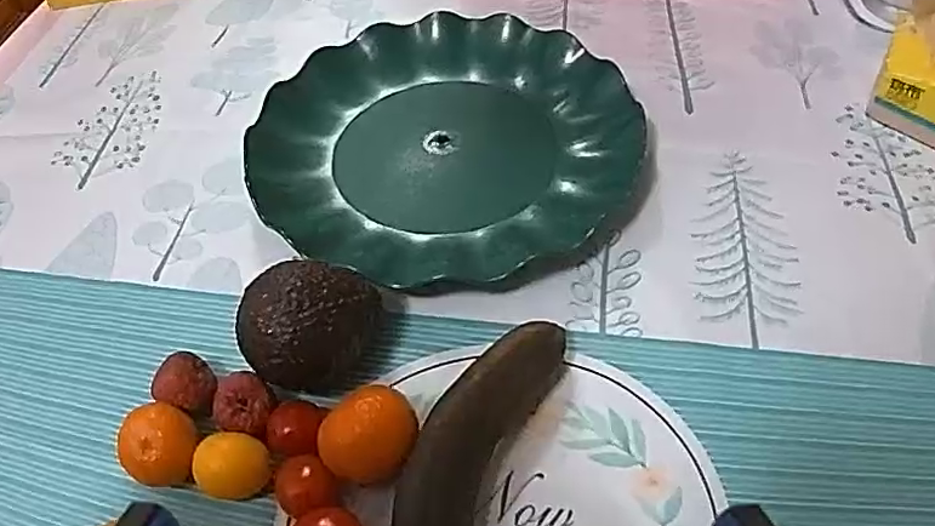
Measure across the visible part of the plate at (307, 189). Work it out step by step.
Actual size ≈ 24.1 cm
Edge pixels: (241, 152), (650, 152)
Size in pixels = 650 - 241 = 409 px
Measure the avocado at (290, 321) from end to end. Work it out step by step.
Actual size ≈ 6.8 cm
Edge pixels: (237, 305), (378, 348)
Size in pixels = √((378 - 237)² + (348 - 305)²) = 147 px
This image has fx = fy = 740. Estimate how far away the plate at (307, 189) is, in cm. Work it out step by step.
Depth = focal length · actual size / size in pixels = 740 · 24.1 / 409 = 43.6 cm
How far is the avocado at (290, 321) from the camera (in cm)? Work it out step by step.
Depth = focal length · actual size / size in pixels = 740 · 6.8 / 147 = 34.2 cm
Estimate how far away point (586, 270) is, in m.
0.390
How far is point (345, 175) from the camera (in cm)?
44.1
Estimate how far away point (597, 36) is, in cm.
51.7
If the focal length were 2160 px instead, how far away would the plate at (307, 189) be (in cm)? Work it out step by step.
Depth = focal length · actual size / size in pixels = 2160 · 24.1 / 409 = 127.3 cm
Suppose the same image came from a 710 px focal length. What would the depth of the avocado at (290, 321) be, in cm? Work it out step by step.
Depth = focal length · actual size / size in pixels = 710 · 6.8 / 147 = 32.8 cm
